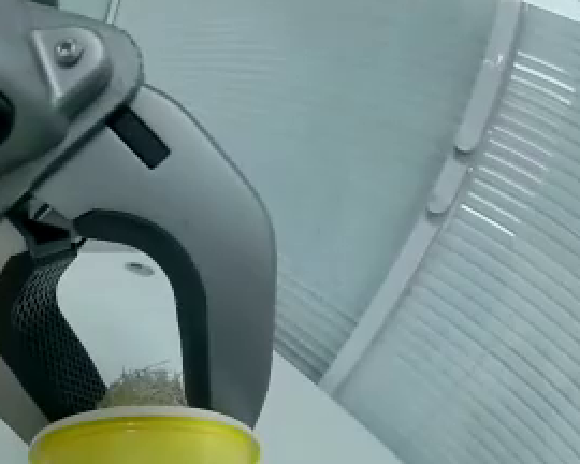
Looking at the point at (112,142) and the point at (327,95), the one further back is the point at (327,95).
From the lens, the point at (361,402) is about 53.1 centimetres away.
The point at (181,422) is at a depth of 5.0 centimetres.
